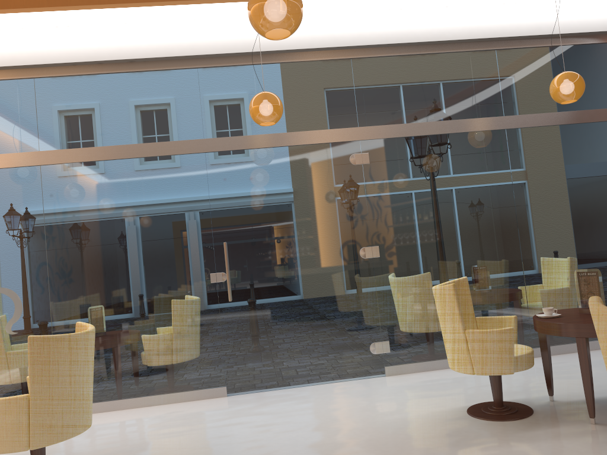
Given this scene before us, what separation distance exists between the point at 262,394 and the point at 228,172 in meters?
2.27

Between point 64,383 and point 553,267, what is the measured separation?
4.91 metres

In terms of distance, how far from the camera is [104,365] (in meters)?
5.20

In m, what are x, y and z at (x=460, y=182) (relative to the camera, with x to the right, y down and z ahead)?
(1.70, -0.49, 5.69)

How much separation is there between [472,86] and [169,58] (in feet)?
10.7

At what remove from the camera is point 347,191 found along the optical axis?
18.3 ft

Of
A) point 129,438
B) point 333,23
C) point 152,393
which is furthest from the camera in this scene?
point 333,23

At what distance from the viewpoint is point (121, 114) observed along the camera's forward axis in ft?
17.7

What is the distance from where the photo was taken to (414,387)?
4918 mm

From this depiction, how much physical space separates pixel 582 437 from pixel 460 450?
0.78m

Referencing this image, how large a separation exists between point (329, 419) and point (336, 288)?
5.09 feet

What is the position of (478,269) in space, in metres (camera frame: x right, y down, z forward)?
(1.87, 0.45, 5.64)

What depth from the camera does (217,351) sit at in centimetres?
532

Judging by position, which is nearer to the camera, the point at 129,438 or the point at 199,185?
the point at 129,438

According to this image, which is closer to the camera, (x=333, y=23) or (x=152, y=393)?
(x=152, y=393)

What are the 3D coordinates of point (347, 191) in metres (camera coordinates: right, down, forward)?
(0.46, -0.39, 5.57)

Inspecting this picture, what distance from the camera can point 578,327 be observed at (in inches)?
141

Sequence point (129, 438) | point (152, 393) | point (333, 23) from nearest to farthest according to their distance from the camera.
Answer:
point (129, 438) < point (152, 393) < point (333, 23)

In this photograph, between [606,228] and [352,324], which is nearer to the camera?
[352,324]

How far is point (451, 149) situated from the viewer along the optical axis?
571 cm

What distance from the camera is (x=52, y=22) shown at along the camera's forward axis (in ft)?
17.1

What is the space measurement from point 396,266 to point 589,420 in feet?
7.73

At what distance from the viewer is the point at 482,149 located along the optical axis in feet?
18.8
